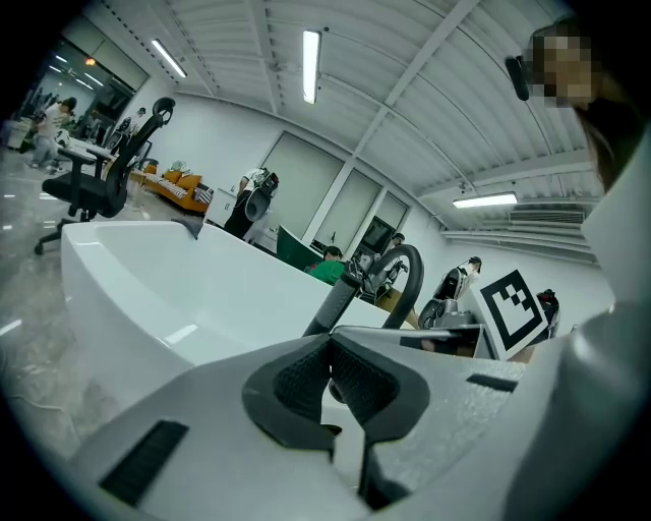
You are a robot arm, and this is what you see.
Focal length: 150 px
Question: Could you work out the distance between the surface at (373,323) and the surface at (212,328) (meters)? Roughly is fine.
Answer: They're about 1.0 meters apart.

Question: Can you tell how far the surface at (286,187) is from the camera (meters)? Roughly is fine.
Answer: Maybe 3.1 meters.

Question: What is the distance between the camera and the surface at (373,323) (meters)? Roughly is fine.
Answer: Close to 1.0 meters.

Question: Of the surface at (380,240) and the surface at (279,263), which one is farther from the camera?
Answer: The farther one is the surface at (380,240).

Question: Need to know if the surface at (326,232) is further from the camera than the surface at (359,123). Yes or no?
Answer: Yes

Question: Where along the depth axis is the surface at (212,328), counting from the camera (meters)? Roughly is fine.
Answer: It's about 0.6 meters away.

